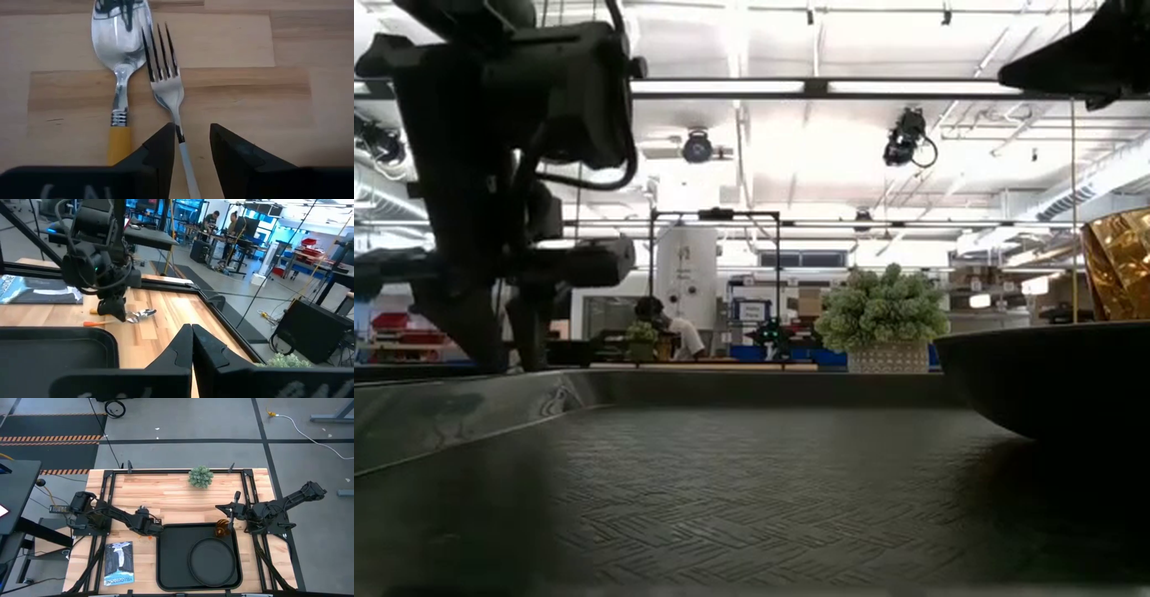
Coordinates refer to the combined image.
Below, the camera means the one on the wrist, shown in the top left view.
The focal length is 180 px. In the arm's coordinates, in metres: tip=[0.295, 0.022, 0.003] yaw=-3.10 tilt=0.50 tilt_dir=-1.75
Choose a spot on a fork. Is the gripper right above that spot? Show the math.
Fork: pixel (165, 77)
Spot straight below the gripper: (192, 131)
Error right in the image: about -0.019 m
Error up in the image: about 0.035 m
Image right, in the arm's axes = (cos(yaw), sin(yaw)) = (cos(-3.10), sin(-3.10)) = (-0.999, -0.042)
Image up, in the arm's axes = (-sin(yaw), cos(yaw)) = (0.042, -0.999)
Move = error right * image right + error up * image up = -0.019 * (-0.999, -0.042) + 0.035 * (0.042, -0.999) = (0.020, -0.034) m
New position = tip + move = (0.295, 0.022) + (0.020, -0.034) = (0.315, -0.012) m
Distance to move = sqrt(0.020^2 + (-0.034)^2) = 0.039 m
Lined up (within 0.02 m)? 0.039 >= 0.02, so no
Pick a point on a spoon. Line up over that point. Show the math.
Spoon: pixel (119, 50)
Spot straight below the gripper: (192, 131)
Error right in the image: about -0.048 m
Error up in the image: about 0.052 m
Image right, in the arm's axes = (cos(yaw), sin(yaw)) = (cos(-3.10), sin(-3.10)) = (-0.999, -0.042)
Image up, in the arm's axes = (-sin(yaw), cos(yaw)) = (0.042, -0.999)
Move = error right * image right + error up * image up = -0.048 * (-0.999, -0.042) + 0.052 * (0.042, -0.999) = (0.050, -0.050) m
New position = tip + move = (0.295, 0.022) + (0.050, -0.050) = (0.345, -0.028) m
Distance to move = sqrt(0.050^2 + (-0.050)^2) = 0.071 m
Already lined up (within 0.02 m)? 0.071 >= 0.02, so no
